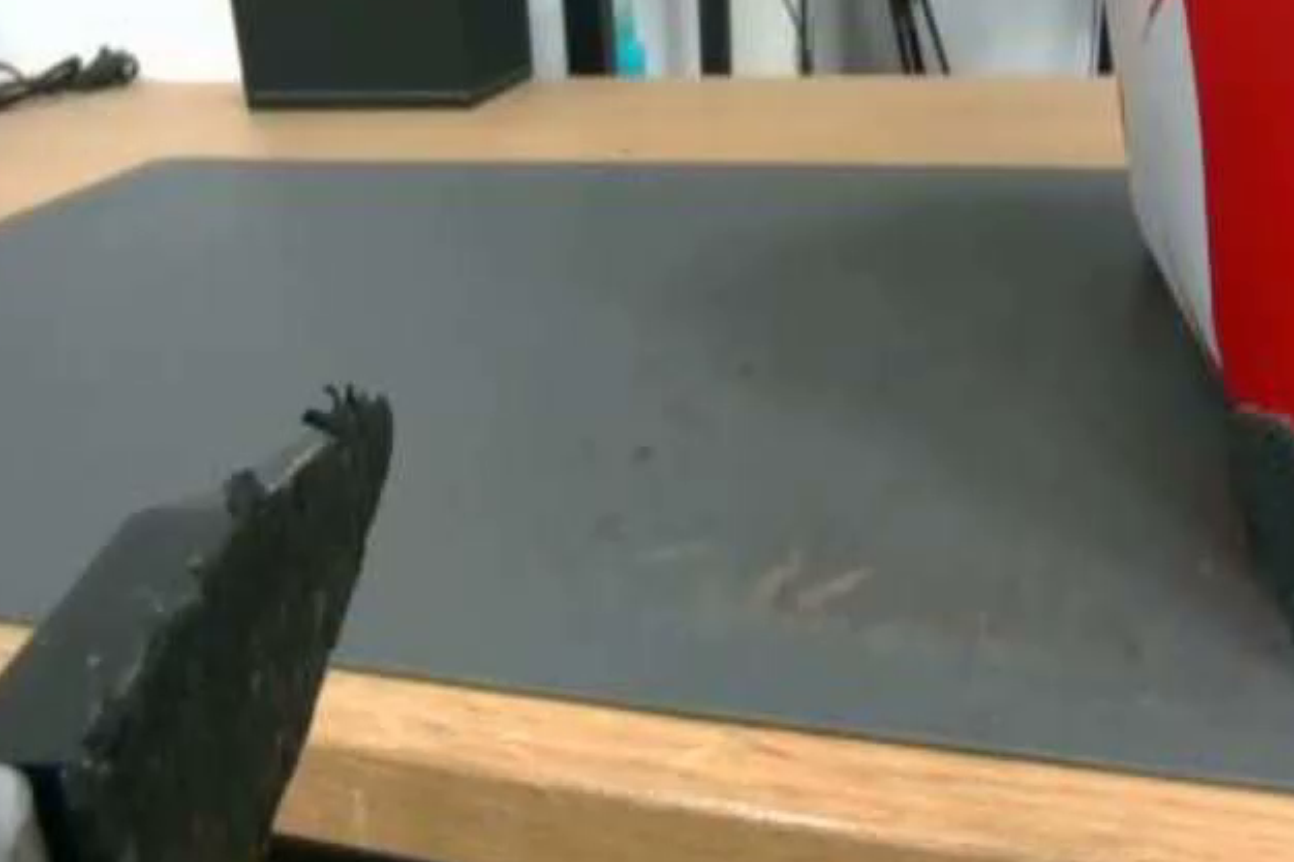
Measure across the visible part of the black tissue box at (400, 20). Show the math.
Real size ≈ 22.5 cm
Endpoints: (236, 31), (525, 12)
Size in pixels = √((525 - 236)² + (31 - 12)²) = 290 px
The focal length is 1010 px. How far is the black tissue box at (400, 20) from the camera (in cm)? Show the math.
Depth = focal length · real size / size in pixels = 1010 · 22.5 / 290 = 78.4 cm
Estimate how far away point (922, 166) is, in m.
0.57
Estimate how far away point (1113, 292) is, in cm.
41.0
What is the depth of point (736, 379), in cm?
36.4
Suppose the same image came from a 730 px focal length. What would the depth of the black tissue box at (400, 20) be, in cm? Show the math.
Depth = focal length · real size / size in pixels = 730 · 22.5 / 290 = 56.6 cm
